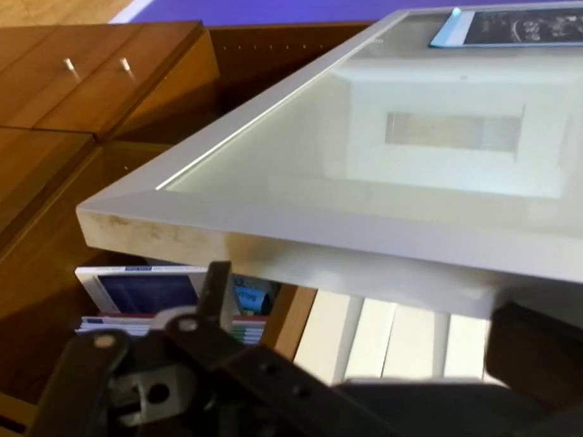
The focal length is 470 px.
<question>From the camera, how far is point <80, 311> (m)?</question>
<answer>The picture puts point <80, 311> at a depth of 0.639 meters.</answer>
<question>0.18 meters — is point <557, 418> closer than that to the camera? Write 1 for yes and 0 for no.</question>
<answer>1</answer>
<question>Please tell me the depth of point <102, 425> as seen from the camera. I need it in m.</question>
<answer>From the viewpoint of this photo, point <102, 425> is 0.084 meters away.</answer>
